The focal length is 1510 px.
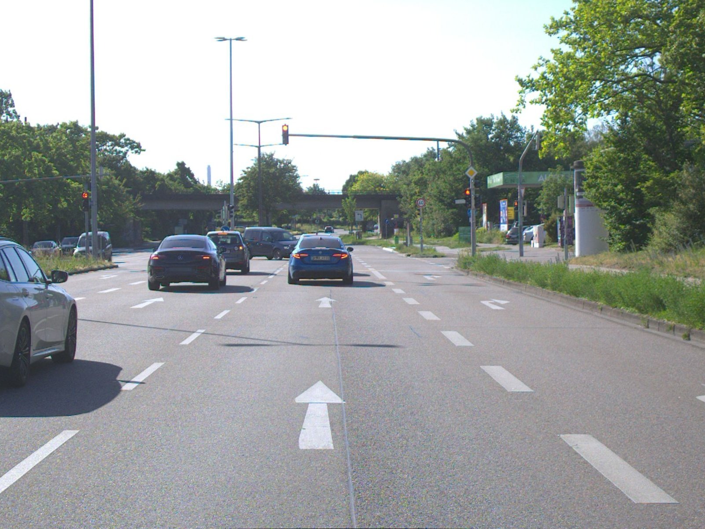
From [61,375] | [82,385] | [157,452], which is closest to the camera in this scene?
[157,452]

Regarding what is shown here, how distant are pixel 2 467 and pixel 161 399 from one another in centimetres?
418

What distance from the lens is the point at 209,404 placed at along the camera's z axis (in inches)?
525

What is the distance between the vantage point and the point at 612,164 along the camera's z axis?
180 ft

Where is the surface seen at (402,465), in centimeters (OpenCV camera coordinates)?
(32, 131, 989)

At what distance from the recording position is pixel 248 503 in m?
8.58

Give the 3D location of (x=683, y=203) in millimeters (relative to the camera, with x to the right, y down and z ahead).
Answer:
(10809, -1993, 49320)

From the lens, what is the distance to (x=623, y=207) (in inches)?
2154

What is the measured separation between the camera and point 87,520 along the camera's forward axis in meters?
7.93

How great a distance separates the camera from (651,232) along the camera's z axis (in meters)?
53.1

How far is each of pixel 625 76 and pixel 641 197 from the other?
13.8 feet

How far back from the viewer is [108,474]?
374 inches

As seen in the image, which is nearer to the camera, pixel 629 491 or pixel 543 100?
pixel 629 491

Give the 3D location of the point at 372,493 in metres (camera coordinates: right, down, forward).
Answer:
(0.12, 1.33, 8.84)

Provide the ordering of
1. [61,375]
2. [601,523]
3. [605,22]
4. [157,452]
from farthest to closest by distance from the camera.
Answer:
[605,22], [61,375], [157,452], [601,523]

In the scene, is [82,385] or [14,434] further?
[82,385]

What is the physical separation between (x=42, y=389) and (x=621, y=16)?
3535 cm

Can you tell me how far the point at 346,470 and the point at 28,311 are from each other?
5544 mm

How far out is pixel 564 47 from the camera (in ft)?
174

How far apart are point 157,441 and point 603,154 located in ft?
156

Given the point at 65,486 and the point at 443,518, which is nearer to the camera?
the point at 443,518

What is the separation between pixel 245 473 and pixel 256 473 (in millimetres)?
83

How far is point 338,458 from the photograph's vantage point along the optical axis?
10.2 metres
